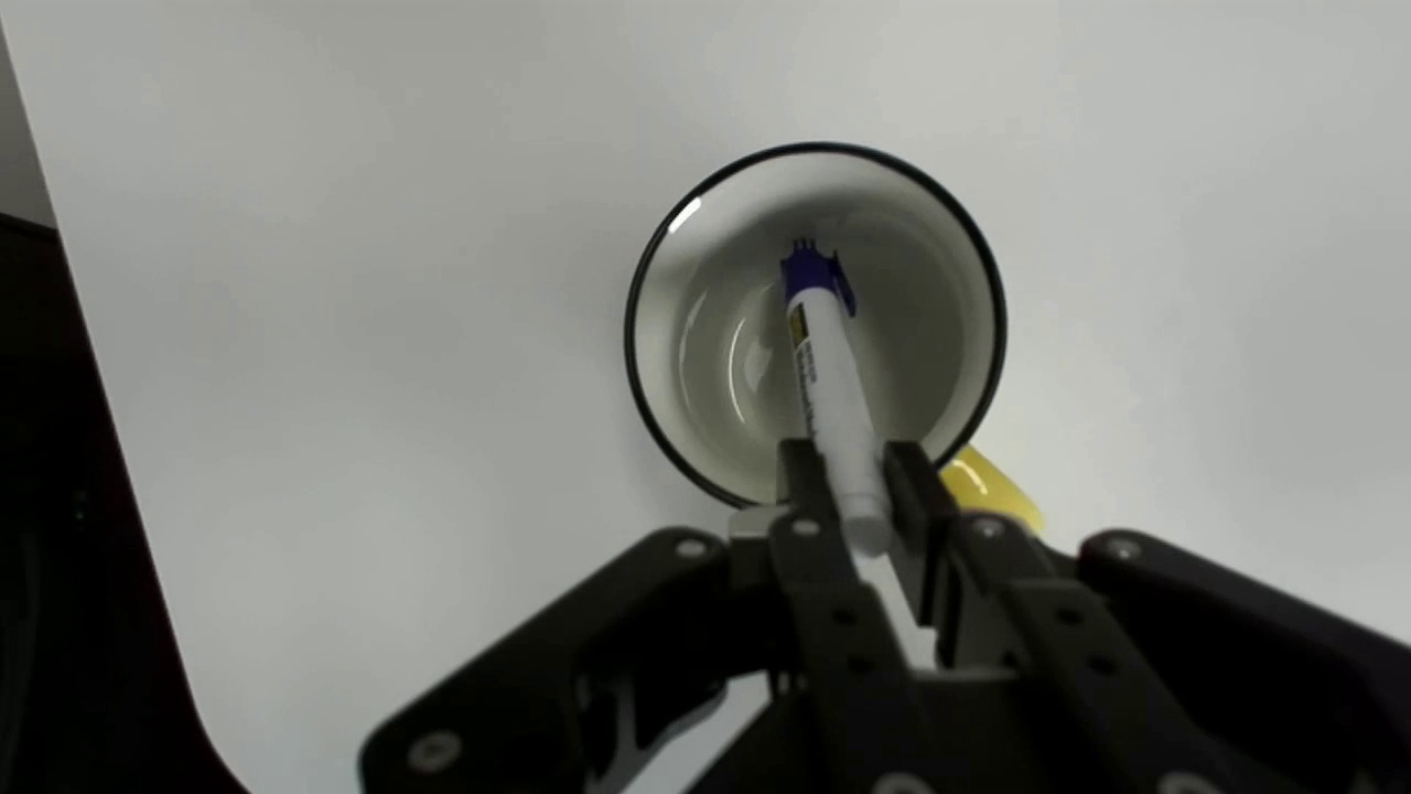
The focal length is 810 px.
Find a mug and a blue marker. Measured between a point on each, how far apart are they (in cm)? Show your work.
Mug: at (835, 194), depth ~ 22.4 cm
Blue marker: at (820, 299), depth ~ 21.6 cm
Gap in the image plane ~ 3.1 cm
Depth gap = 22.4 - 21.6 = 0.8 cm
Distance = sqrt(gap in the image plane**2 + depth gap**2) = sqrt(3.1**2 + 0.8**2) = 3.2 cm
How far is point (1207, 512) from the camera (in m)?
0.25
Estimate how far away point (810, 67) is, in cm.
29.3
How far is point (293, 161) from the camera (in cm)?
34.2
